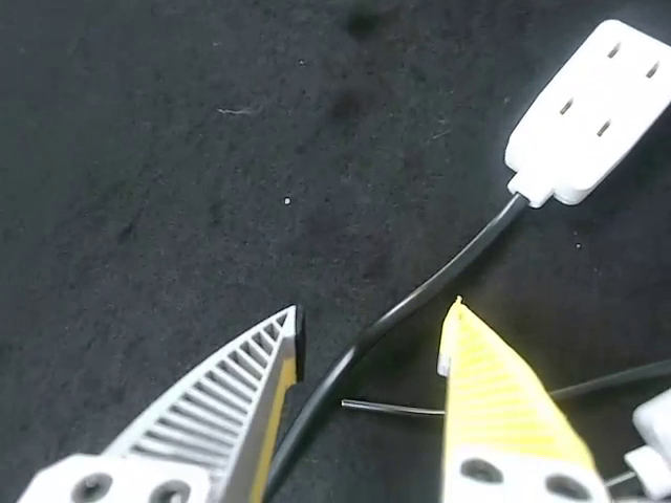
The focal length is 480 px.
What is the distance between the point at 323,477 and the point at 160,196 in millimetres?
119

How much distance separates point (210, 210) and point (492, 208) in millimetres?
102

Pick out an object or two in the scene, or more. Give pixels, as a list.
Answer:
- black cord (420, 300)

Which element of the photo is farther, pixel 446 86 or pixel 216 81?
pixel 216 81

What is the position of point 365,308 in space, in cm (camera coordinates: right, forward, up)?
(1.4, 15.9, -2.1)

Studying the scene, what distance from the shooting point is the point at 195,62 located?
0.20m

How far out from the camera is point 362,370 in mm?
154

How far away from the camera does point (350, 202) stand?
0.17 m

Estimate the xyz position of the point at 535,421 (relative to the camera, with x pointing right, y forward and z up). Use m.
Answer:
(0.040, 0.092, -0.034)

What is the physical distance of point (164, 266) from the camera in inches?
7.13

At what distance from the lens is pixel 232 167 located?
0.18 metres

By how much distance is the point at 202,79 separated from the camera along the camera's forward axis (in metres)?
0.20

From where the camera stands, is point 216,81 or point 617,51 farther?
point 216,81

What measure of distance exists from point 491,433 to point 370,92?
12.9 cm

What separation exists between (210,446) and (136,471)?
0.01 metres

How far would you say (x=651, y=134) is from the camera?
6.00 inches

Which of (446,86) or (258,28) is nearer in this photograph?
(446,86)

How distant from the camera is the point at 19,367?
0.18 metres
